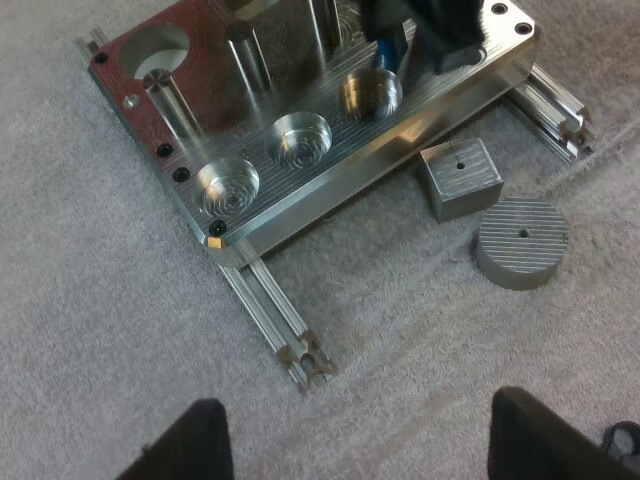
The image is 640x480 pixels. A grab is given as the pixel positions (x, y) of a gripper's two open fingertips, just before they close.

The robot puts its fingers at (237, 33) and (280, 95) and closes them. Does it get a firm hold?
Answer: Yes

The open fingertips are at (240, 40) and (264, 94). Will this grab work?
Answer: Yes

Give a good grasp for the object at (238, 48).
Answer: [[223, 77], [282, 56]]

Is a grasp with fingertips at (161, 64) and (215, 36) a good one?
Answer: No

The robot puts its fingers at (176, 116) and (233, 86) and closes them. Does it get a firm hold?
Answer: No

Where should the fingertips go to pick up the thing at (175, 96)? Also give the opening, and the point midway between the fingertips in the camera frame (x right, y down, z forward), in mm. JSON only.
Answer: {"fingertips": [[147, 127], [203, 96]], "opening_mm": 38, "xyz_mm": [-94, -84, 369]}

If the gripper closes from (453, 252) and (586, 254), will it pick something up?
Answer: Yes

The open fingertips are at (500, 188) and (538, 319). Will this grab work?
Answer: No

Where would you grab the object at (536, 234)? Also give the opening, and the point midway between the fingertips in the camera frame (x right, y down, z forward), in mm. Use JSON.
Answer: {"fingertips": [[460, 232], [577, 268]], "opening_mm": 71, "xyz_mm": [112, -1, 371]}

